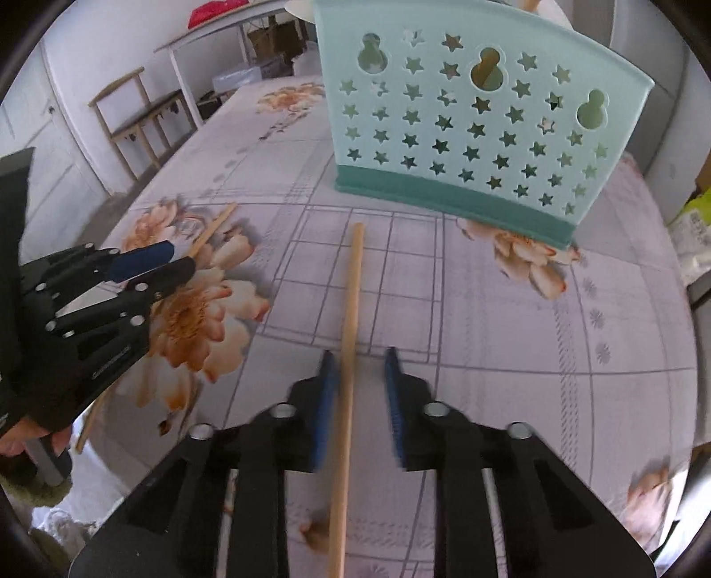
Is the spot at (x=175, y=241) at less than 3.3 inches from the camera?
No.

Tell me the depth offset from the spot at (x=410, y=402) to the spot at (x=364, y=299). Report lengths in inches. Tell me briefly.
Just about 2.6 inches.

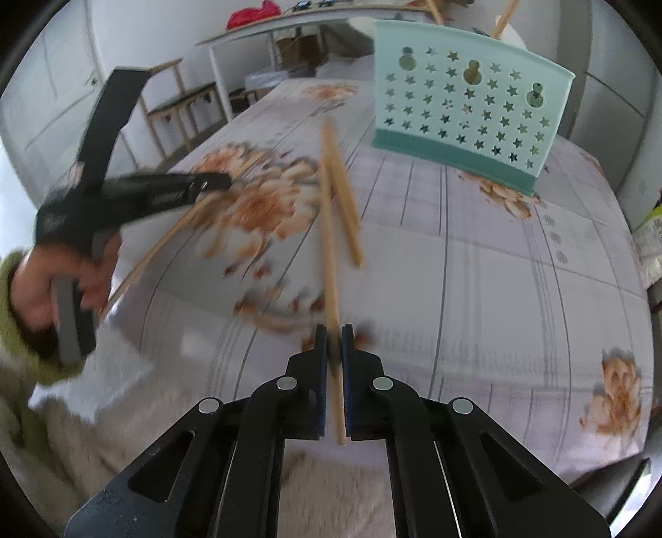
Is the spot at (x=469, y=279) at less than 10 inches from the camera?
Yes.

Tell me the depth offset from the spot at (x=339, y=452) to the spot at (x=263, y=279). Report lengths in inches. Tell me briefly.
Just about 2.2 inches.

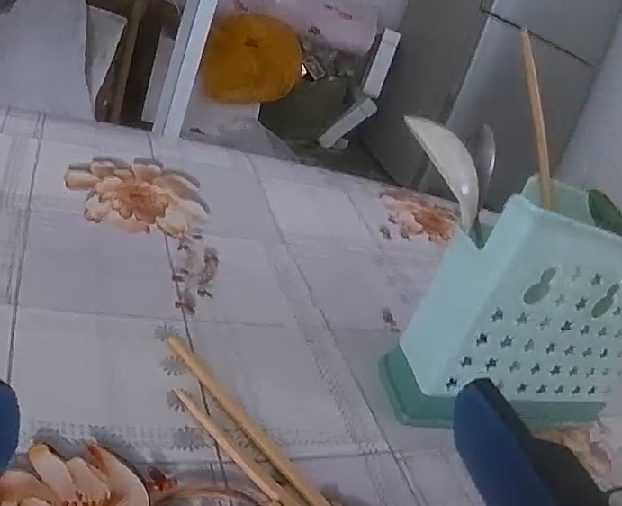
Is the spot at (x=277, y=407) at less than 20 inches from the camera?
Yes.

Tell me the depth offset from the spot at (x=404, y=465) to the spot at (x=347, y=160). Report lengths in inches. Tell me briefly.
Just about 72.2 inches.

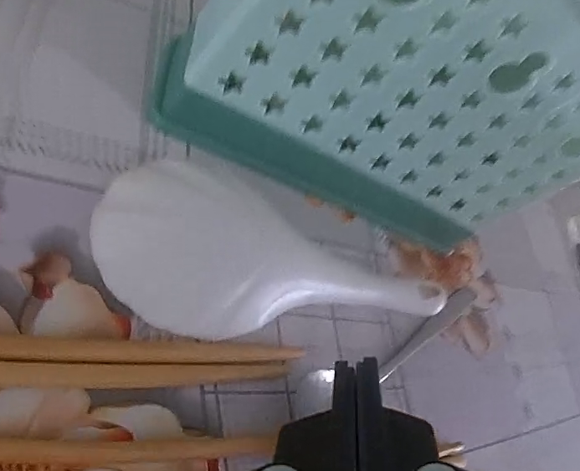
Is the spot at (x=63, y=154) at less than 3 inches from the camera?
No.

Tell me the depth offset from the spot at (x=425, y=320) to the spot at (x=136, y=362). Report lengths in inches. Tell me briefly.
Just about -3.9 inches.

